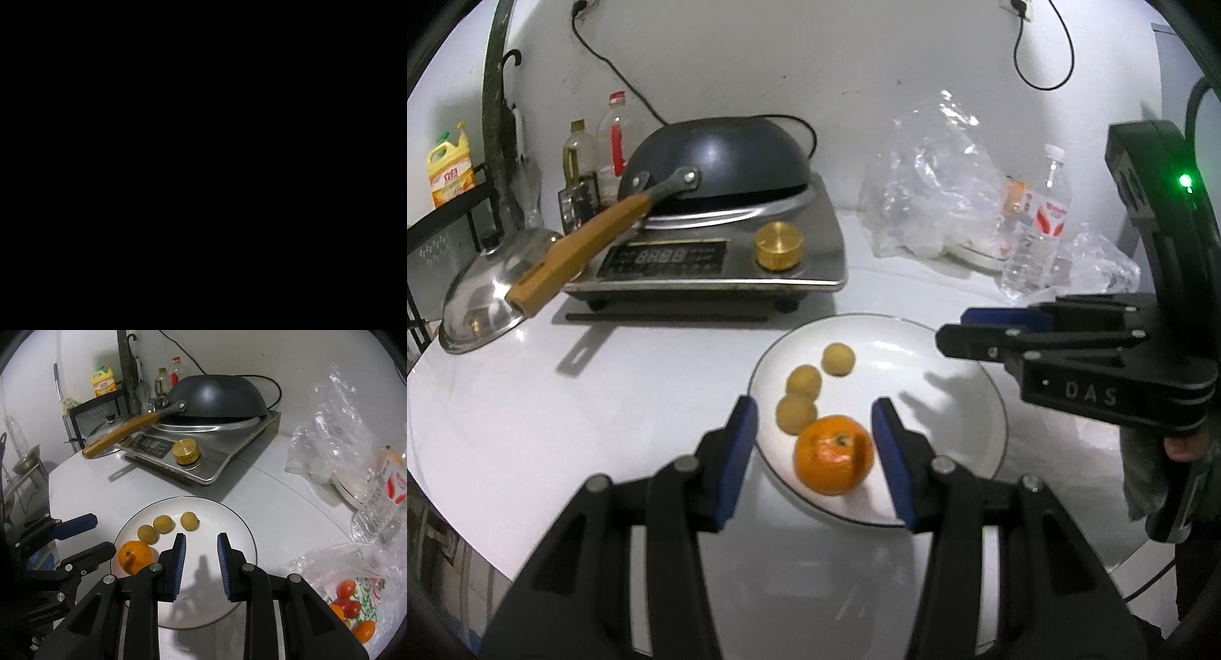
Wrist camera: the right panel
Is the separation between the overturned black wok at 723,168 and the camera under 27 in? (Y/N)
Y.
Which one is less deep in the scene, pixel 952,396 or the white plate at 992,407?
The nearer one is the white plate at 992,407.
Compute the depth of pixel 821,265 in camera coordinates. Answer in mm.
I'd estimate 255 mm.
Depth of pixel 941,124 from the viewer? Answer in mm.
300 mm.
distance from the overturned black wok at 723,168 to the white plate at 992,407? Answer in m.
Just about 0.360 m.
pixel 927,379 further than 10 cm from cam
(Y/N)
Y.
